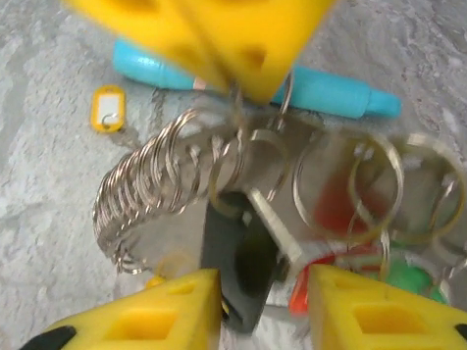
**Question:** Does the width of the yellow tag at [108, 100] exceed 1 cm? Return a boolean.
**Answer:** True

**Question:** Say the depth of the yellow tag at [108, 100].
**Answer:** Approx. 28.1 cm.

